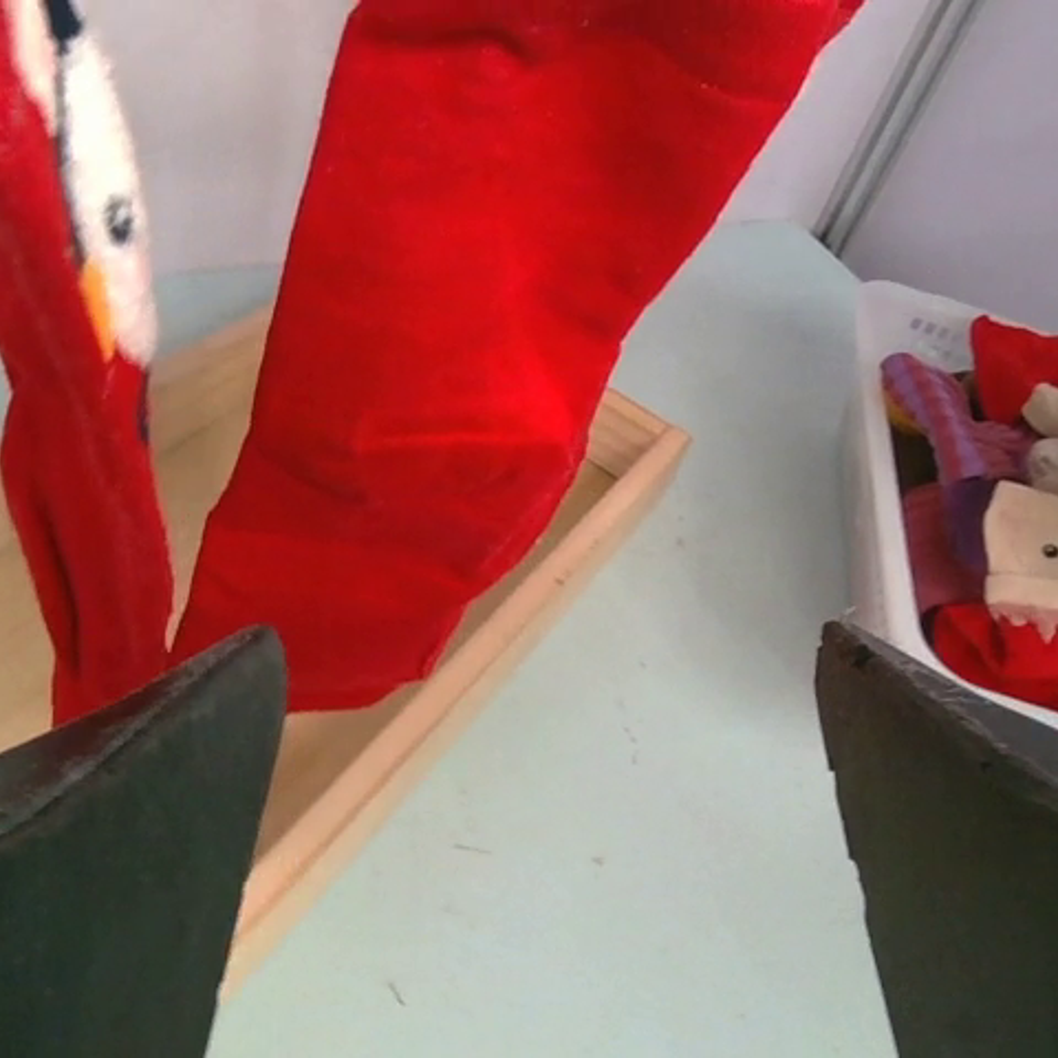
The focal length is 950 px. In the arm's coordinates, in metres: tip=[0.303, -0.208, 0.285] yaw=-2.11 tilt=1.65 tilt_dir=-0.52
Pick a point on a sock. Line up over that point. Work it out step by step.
Sock: at (545, 126)
Spot straight below the gripper: below the picture
Gap right in the picture ≈ -0.016 m
Gap up in the picture ≈ 0.043 m
Picture right, in the arm's axes = (cos(yaw), sin(yaw)) = (cos(-2.11), sin(-2.11)) = (-0.513, -0.858)
Picture up, in the arm's axes = (-sin(yaw), cos(yaw)) = (0.858, -0.513)
Move = gap right * picture right + gap up * picture up = -0.016 * (-0.513, -0.858) + 0.043 * (0.858, -0.513) = (0.045, -0.008) m
New position = tip + move = (0.303, -0.208) + (0.045, -0.008) = (0.348, -0.216) m
Distance to move = sqrt(0.045^2 + (-0.008)^2) = 0.046 m
Lined up before the move (within 0.02 m)? 0.046 >= 0.02, so no
